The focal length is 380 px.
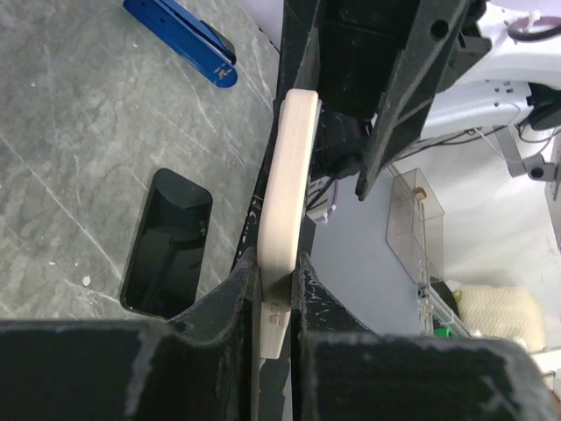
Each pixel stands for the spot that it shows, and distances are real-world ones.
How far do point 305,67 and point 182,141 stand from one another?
29.1 cm

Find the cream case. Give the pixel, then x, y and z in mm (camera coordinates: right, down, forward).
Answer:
(287, 189), at (2, -7, 122)

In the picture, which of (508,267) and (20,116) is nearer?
(20,116)

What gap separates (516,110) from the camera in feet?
1.443

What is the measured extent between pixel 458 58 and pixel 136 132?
309mm

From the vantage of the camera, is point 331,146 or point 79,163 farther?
point 331,146

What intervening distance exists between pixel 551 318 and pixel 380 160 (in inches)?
86.08

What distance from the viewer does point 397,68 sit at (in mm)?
167

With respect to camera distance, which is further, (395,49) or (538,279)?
(538,279)

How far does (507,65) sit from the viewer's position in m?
0.348

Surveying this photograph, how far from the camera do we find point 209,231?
1.395 ft

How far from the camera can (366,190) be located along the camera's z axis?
16.6 cm

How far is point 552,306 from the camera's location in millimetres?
1726

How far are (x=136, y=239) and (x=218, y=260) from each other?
9.9 cm

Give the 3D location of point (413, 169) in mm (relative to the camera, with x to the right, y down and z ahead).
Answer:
(373, -114, 1047)

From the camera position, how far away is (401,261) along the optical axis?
0.811m

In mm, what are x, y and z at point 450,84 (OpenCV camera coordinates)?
(142, -106, 311)

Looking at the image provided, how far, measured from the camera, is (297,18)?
0.569ft
